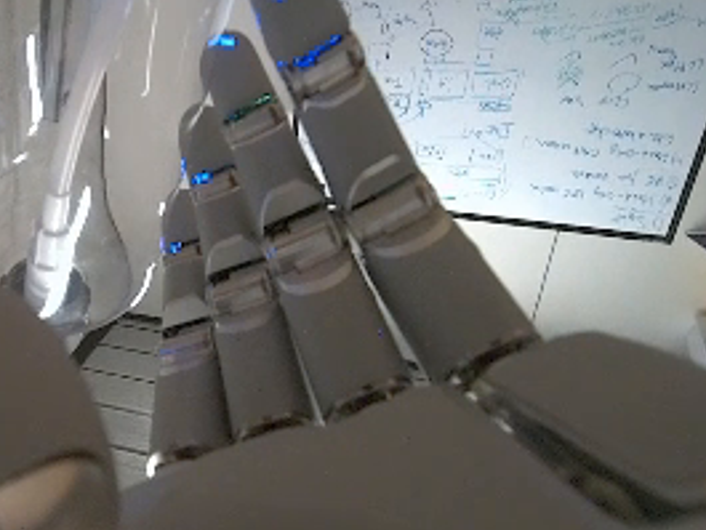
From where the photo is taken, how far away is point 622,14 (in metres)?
2.01

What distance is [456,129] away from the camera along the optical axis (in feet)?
6.91

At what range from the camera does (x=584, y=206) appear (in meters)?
2.19

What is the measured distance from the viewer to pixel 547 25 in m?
2.02

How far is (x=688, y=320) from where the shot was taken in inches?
100.92

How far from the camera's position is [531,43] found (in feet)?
6.67

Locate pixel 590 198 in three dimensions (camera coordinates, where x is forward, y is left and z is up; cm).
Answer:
(217.8, -68.0, 18.7)

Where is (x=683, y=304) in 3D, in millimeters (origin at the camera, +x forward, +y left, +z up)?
(2547, -1075, -134)

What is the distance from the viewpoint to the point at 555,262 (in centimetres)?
249.9

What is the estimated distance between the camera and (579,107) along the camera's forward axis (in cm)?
209.1

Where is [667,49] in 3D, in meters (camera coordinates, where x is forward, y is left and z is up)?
(2.044, -0.816, 0.552)

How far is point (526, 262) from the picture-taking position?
251.1cm
